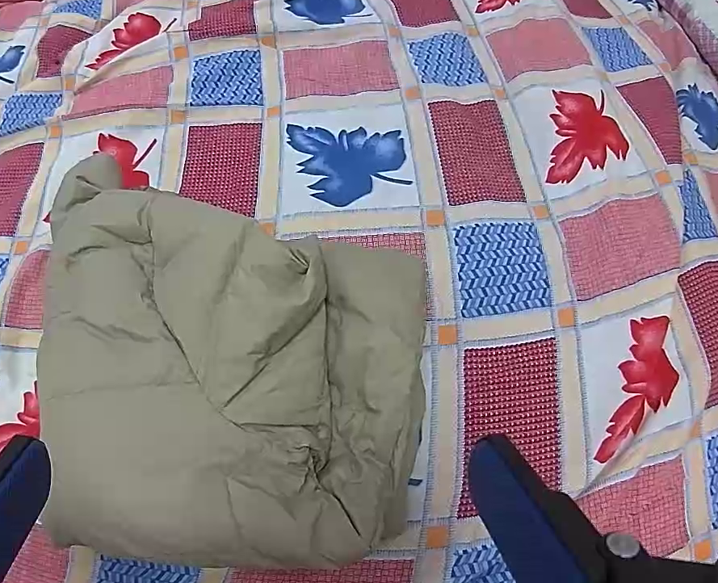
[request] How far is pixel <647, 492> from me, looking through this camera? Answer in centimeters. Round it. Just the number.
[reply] 37
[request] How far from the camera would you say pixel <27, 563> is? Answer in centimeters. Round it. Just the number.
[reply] 34
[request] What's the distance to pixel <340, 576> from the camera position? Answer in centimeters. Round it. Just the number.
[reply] 35
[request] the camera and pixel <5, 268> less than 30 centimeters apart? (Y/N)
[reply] N.
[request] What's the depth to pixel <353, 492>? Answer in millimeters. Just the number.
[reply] 318
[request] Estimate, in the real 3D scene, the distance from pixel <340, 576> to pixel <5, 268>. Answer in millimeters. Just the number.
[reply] 489
